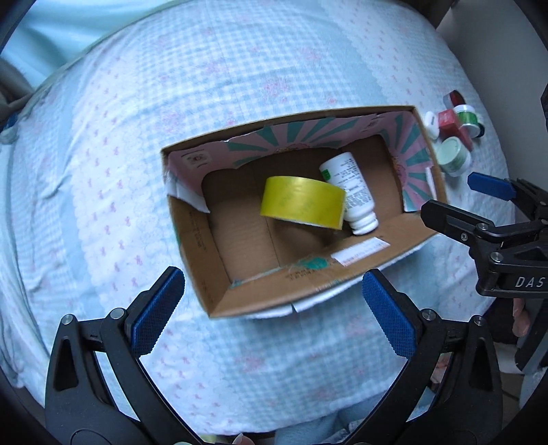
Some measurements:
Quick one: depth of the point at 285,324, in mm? 274 mm.
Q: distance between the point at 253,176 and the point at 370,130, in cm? About 18.2 cm apart.
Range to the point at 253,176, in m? Somewhere near 0.279 m.
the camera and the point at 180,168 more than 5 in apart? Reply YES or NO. YES
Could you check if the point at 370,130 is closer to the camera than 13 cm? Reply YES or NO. NO
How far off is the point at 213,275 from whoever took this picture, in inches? Close to 8.5 in.
